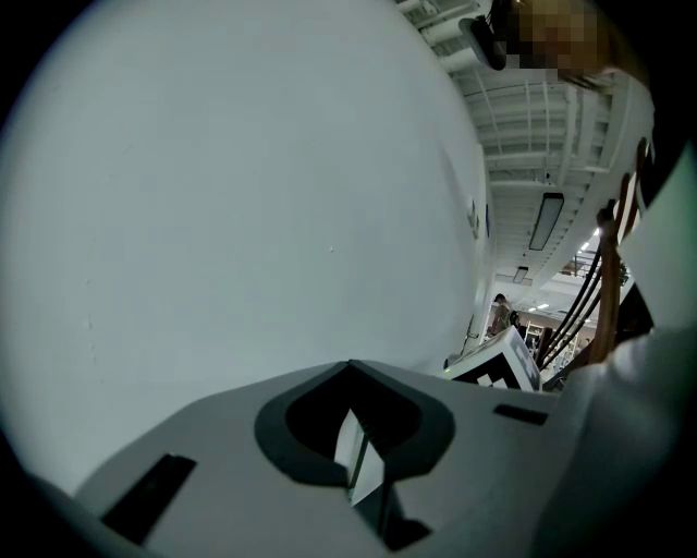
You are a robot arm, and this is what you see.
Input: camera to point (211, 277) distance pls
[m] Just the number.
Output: 0.084
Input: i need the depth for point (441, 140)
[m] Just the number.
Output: 0.286
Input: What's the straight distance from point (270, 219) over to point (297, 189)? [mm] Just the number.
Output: 32
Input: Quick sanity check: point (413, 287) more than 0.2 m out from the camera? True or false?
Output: true
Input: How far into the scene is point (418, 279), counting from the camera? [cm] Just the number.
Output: 26.1
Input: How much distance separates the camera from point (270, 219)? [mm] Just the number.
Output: 103
